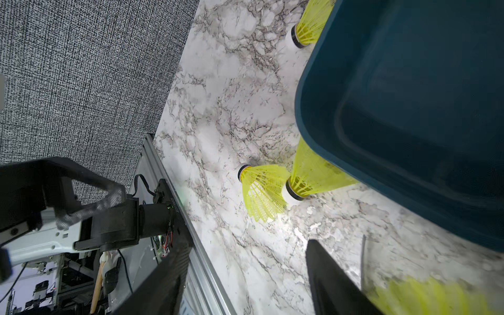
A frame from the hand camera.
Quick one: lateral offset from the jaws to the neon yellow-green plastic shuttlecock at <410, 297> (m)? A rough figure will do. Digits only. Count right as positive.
+0.13
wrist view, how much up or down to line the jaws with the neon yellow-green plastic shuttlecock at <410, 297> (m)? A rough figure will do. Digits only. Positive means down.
+0.06
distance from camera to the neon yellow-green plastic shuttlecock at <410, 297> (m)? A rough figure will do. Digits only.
0.13
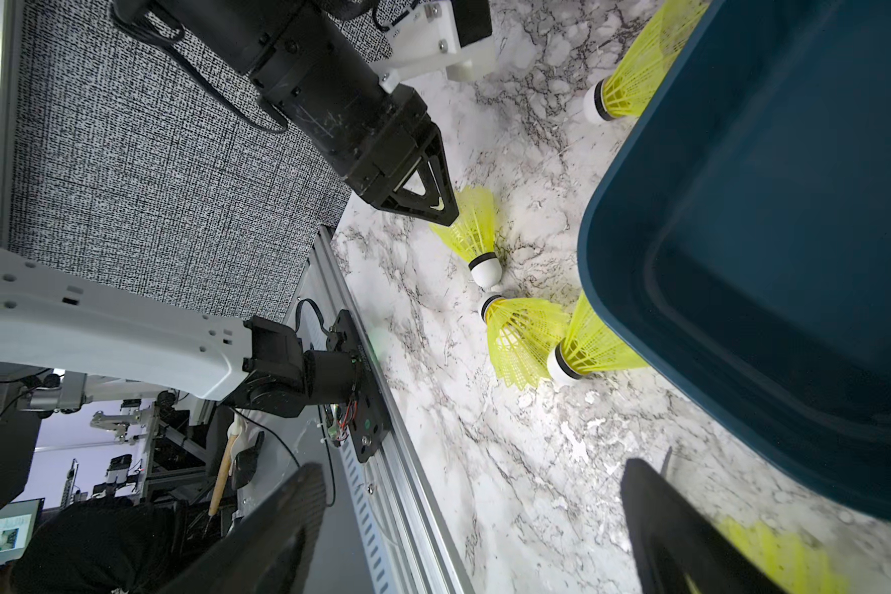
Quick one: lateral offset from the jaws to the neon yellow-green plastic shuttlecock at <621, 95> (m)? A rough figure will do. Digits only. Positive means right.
+0.09
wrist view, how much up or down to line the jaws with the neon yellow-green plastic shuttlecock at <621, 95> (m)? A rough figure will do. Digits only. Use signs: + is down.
-0.10
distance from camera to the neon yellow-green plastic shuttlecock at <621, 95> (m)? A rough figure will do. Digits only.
0.21
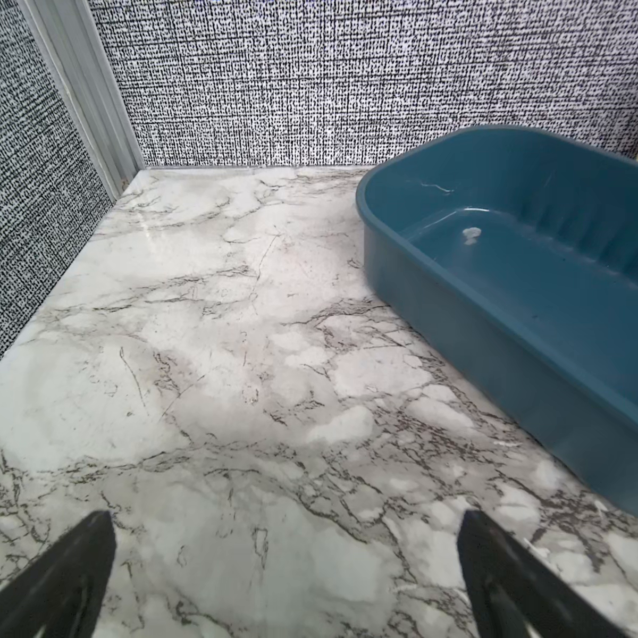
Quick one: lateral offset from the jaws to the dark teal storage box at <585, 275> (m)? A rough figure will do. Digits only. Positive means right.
+0.22
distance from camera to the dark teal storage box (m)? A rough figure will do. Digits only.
0.25
